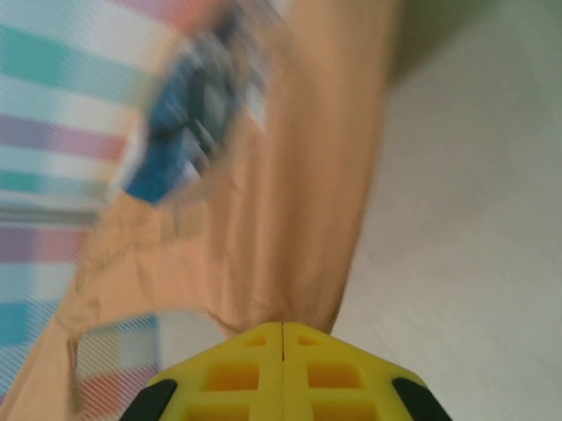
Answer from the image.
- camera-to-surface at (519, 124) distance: 27 centimeters.
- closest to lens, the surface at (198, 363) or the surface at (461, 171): The surface at (198, 363).
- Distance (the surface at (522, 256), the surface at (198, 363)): 28 centimeters.
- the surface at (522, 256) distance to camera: 26 centimeters.
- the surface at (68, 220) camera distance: 84 centimeters.
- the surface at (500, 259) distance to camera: 27 centimeters.
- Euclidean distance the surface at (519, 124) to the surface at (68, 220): 91 centimeters.
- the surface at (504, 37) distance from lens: 28 centimeters.
